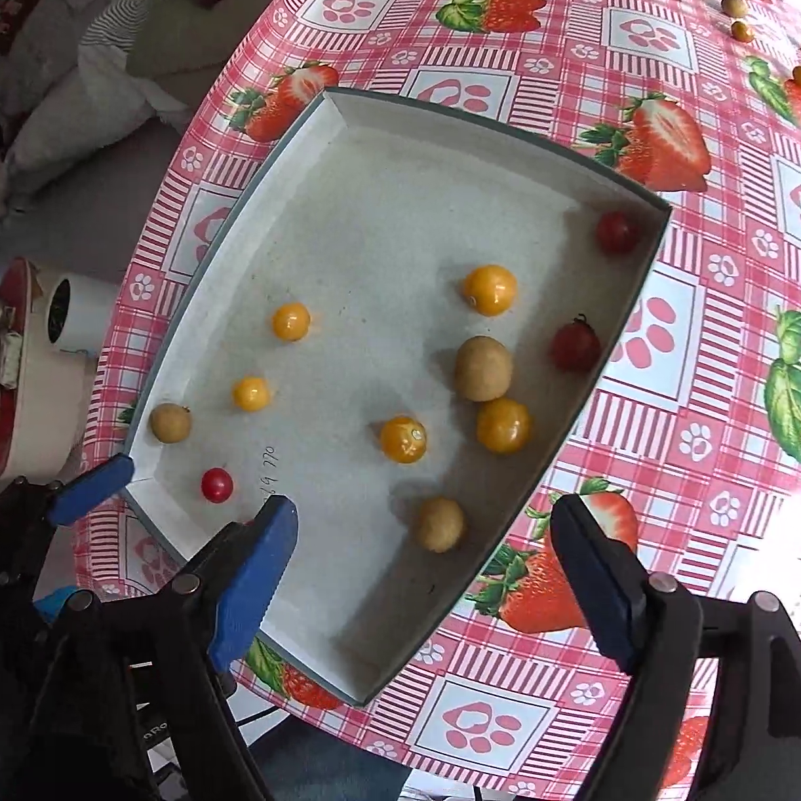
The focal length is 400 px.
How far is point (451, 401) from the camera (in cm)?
19.4
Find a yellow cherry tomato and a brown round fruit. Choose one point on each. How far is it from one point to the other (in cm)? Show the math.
Yellow cherry tomato: at (401, 438), depth ≈ 18.0 cm
Brown round fruit: at (482, 361), depth ≈ 16.8 cm
Gap across the image ≈ 4.8 cm
Depth gap = 18.0 - 16.8 = 1.2 cm
Distance = √(gap across the image² + depth gap²) = √(4.8² + 1.2²) = 4.9 cm
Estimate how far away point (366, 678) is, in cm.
18.6
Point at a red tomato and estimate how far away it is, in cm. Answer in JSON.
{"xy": [576, 347], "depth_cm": 16.7}
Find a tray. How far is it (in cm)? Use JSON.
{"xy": [383, 198], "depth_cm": 21.0}
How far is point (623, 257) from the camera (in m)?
0.175
